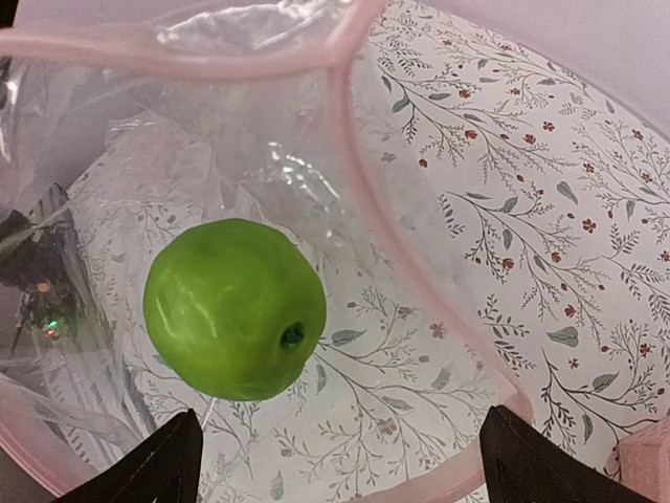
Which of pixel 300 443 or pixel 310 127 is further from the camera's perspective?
pixel 310 127

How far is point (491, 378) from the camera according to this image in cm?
27.4

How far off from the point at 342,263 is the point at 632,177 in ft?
1.209

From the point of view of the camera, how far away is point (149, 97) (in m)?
0.531

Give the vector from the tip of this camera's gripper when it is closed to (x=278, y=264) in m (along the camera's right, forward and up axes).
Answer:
(-0.023, 0.038, 0.047)

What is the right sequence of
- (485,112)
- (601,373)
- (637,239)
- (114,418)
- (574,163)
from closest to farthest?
1. (601,373)
2. (637,239)
3. (114,418)
4. (574,163)
5. (485,112)

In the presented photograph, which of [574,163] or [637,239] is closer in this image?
[637,239]

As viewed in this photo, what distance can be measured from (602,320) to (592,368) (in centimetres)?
4.8

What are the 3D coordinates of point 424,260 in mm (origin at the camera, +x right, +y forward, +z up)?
(84, 332, -10)

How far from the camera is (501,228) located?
13.02 inches

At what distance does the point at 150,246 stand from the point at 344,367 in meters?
0.278

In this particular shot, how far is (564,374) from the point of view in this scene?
0.854ft

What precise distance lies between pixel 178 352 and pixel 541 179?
0.382m

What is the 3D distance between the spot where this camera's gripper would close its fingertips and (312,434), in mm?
219

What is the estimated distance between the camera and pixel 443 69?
0.444 meters

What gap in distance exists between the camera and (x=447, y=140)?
1.274 ft

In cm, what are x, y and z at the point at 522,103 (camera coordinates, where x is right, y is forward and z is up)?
(24.4, 39.6, 19.1)

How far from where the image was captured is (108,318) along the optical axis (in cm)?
36.9

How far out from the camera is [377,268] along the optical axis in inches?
13.30

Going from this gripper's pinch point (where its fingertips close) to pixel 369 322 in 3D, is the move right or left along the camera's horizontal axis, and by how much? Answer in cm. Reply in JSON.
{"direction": "right", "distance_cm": 2.8}

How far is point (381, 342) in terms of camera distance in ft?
1.008

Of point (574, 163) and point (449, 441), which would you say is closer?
point (449, 441)

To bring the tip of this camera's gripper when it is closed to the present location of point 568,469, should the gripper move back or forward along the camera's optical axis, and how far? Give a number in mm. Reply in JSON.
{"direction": "back", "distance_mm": 39}

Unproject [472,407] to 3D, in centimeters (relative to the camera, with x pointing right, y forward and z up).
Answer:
(11.6, 26.7, -13.3)

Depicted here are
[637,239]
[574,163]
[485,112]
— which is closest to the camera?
[637,239]

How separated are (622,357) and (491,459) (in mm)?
284

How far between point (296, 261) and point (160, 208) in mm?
360
